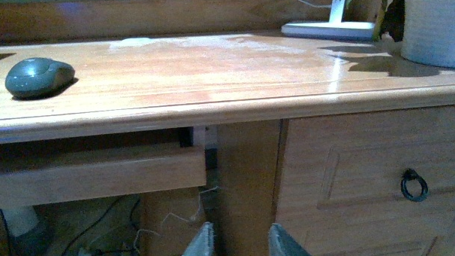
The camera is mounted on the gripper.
- Looking at this frame, how far are the fingertips from the pale wood-grain board at (x=138, y=83) in cm? Just the number.
= 31.3
- Estimate the camera's range to the mouse at (x=33, y=78). Give it in cm. Just the number.
= 31.5
- Looking at the image, is the mouse at (x=33, y=78) situated on the gripper's left or right?
= left
